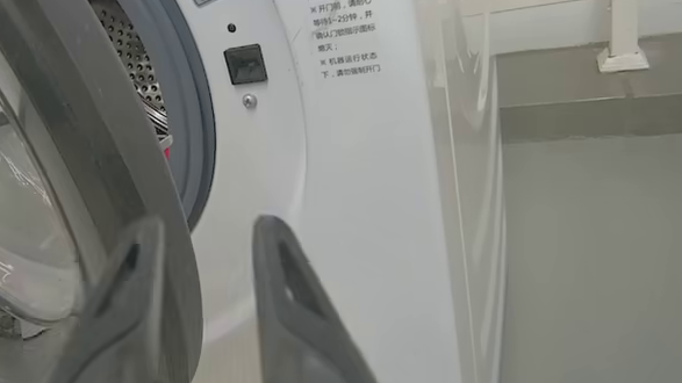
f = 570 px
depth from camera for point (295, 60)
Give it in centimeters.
Maybe 28.3 cm.
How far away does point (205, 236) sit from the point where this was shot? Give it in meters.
It's 0.393 m away.
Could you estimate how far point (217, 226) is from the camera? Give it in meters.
0.385 m or so.
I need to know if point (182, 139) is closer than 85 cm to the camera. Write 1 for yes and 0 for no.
1
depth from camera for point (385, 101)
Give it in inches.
The camera is 11.2 in from point (385, 101).
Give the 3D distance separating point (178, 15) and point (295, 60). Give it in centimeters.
Just about 7.8 cm.
